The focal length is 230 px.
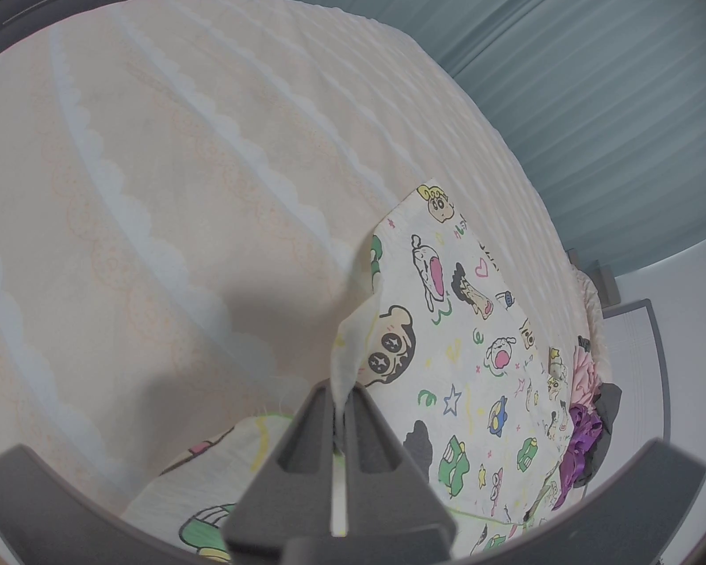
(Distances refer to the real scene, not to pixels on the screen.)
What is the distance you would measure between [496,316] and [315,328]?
20.0 cm

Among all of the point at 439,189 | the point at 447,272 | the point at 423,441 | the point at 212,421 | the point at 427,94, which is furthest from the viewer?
the point at 427,94

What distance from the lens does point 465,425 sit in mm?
160

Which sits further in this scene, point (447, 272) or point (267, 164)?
point (447, 272)

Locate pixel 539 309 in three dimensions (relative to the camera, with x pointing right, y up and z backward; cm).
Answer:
(34.7, -5.6, -35.9)

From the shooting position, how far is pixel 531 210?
23.30 inches

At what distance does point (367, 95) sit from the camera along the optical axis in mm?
224

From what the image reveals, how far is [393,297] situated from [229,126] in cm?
15.4

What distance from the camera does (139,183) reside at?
80 mm

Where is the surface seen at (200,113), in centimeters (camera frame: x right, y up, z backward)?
(-9.9, 10.9, -10.7)

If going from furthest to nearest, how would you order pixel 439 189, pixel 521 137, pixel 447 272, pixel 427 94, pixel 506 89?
pixel 521 137 → pixel 506 89 → pixel 427 94 → pixel 439 189 → pixel 447 272

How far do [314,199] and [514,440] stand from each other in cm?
32.4

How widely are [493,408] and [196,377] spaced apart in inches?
9.36

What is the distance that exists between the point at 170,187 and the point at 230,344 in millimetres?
85

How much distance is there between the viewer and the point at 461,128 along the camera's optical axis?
40.7 cm

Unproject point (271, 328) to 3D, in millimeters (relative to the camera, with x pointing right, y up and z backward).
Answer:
(-38, -22, -104)

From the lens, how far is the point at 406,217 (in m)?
0.179

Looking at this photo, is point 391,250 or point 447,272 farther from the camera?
point 447,272

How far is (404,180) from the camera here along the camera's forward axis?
0.204 metres

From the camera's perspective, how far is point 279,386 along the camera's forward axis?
0.323 feet

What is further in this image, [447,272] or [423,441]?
[447,272]

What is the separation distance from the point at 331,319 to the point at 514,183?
69.6 centimetres

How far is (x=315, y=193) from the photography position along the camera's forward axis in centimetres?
14.1
